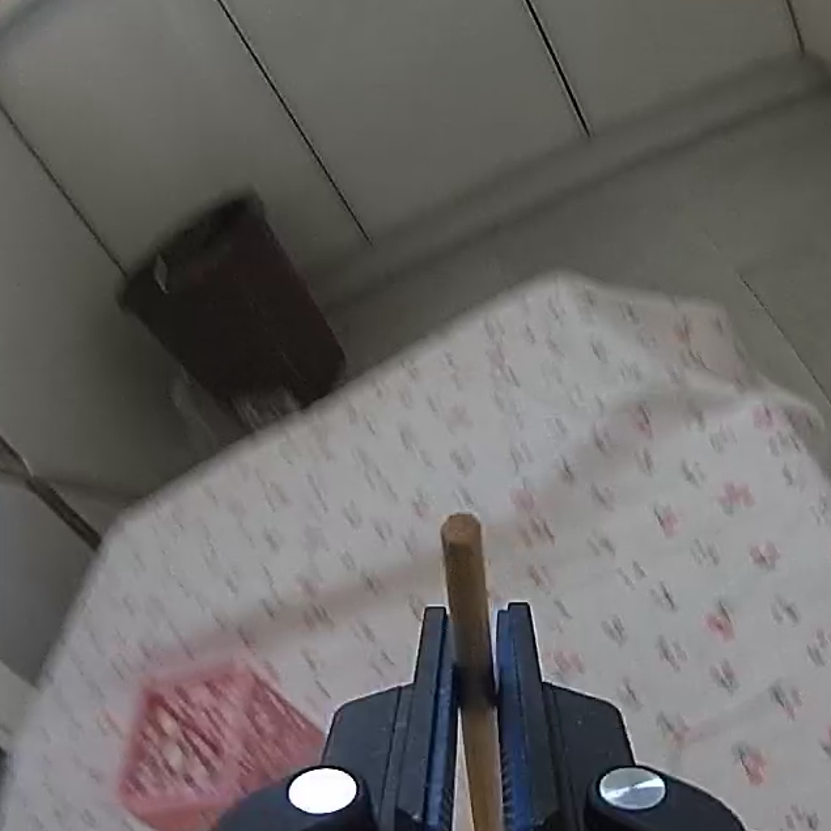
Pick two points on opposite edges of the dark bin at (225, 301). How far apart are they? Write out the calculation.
Real span: about 22.0 cm
Opposite edges: (171, 355), (304, 281)
Span in pixels = sqrt((304 - 171)^2 + (355 - 281)^2) = 152 px
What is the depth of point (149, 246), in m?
1.260
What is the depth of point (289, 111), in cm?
115.2
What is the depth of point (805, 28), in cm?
110.4
